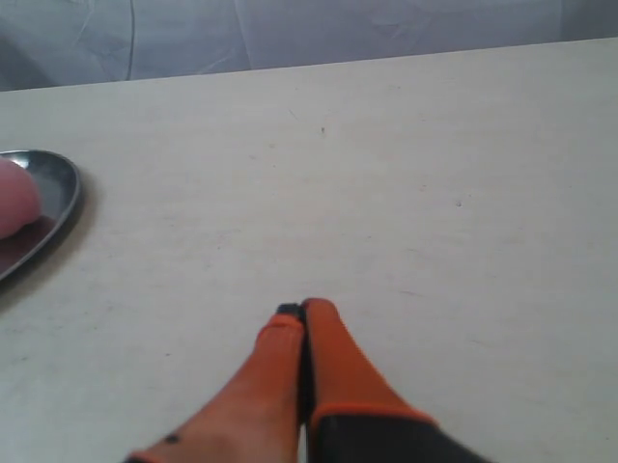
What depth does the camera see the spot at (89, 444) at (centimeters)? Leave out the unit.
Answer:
27.6
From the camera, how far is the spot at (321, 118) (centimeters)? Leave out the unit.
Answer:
53.9
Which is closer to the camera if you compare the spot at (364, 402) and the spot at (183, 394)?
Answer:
spot at (364, 402)
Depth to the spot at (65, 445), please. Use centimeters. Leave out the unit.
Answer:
27.8
